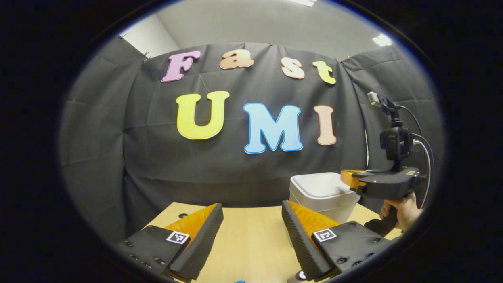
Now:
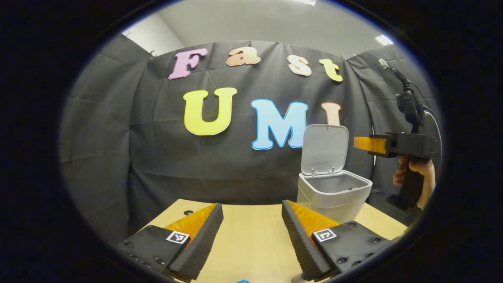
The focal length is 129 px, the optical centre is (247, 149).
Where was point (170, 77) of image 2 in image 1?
[163, 80]
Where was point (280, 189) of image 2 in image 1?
[272, 193]
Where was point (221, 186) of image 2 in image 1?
[214, 189]
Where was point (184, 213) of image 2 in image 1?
[179, 216]
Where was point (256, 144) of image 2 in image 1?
[249, 148]
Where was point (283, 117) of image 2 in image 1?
[275, 120]
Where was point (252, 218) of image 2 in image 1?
[246, 221]
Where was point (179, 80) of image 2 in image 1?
[172, 83]
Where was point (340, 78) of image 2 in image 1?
[333, 80]
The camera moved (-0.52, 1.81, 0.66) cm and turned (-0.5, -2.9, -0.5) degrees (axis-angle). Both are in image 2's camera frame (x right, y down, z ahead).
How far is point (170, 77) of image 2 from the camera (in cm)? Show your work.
Same point in image 1: (163, 80)
Lens distortion: too large to triangulate
Depth by eye ≈ 74.6 cm
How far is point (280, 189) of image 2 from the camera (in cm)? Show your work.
Same point in image 1: (272, 193)
Lens distortion: too large to triangulate
Depth by eye ≈ 75.0 cm
